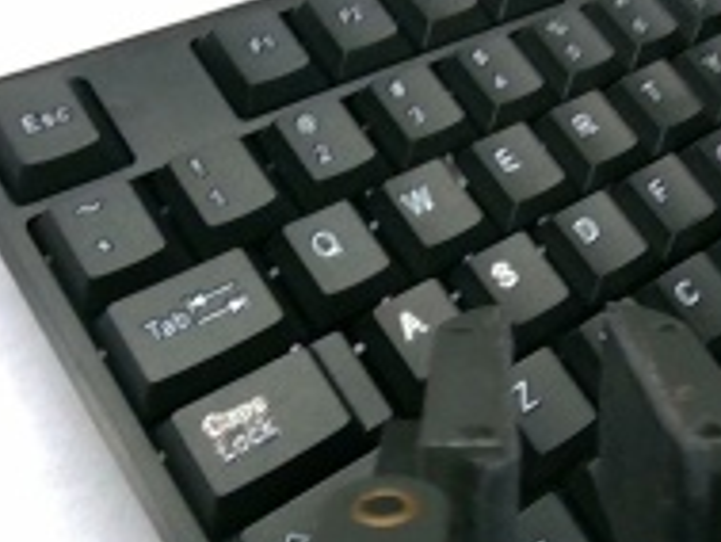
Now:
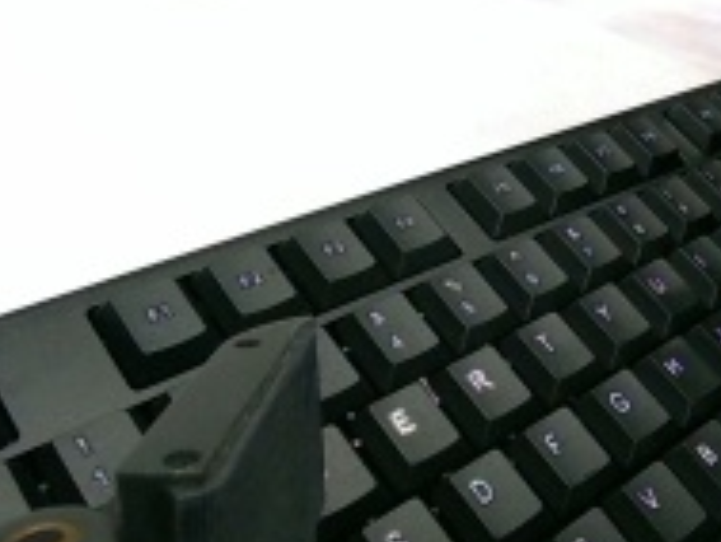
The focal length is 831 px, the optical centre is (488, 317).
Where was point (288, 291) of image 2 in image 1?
[389, 28]
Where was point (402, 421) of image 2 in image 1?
[507, 160]
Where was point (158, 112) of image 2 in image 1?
out of view
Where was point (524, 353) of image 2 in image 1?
[630, 102]
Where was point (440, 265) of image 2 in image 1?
[544, 9]
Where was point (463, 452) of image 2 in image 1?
[567, 195]
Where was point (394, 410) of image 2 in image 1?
[499, 149]
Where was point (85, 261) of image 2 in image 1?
[182, 5]
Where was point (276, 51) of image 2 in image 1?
out of view
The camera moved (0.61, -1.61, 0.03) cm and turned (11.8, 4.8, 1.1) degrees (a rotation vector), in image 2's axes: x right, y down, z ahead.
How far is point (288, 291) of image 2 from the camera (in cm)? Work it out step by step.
Same point in image 1: (389, 28)
Lens distortion: small
With the camera's turn undone = (389, 28) rotated by (-11.8, -4.8, -1.1) degrees = (320, 209)
Parallax in y = 209 - 291 = -82 px
Pixels from centre = 209 - 317 = -108 px
Depth = (focal length · move down - pixels from centre · move ahead) / parallax = (831 · (-1.61) - (-108) · 0.03) / (-82) = (-1337.91 - (-3.24)) / (-82) = -1334.67 / (-82) = 16.3 cm
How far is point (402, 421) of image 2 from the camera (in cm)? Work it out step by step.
Same point in image 1: (507, 160)
Lens distortion: small
With the camera's turn undone = (507, 160) rotated by (-11.8, -4.8, -1.1) degrees = (436, 333)
Parallax in y = 333 - 421 = -88 px
Pixels from centre = 333 - 317 = 16 px
Depth = (focal length · move down - pixels from centre · move ahead) / parallax = (831 · (-1.61) - 16 · 0.03) / (-88) = (-1337.91 - 0.48) / (-88) = -1338.39 / (-88) = 15.2 cm
